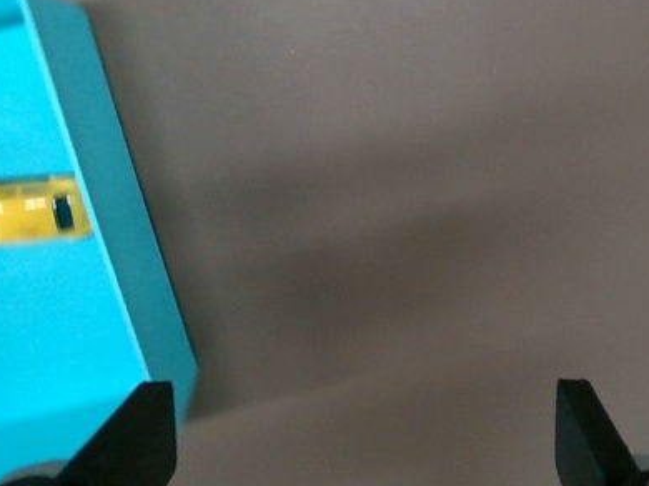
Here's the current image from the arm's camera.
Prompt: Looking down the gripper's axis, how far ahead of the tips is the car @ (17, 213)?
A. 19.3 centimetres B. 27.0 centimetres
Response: B.

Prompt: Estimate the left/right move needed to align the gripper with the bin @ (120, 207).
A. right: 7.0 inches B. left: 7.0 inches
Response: B.

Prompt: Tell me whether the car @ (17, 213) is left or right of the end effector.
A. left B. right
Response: A.

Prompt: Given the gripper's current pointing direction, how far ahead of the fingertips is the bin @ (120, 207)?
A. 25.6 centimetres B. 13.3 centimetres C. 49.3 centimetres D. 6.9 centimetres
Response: A.

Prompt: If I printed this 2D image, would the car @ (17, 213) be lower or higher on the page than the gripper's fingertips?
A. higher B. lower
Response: A.

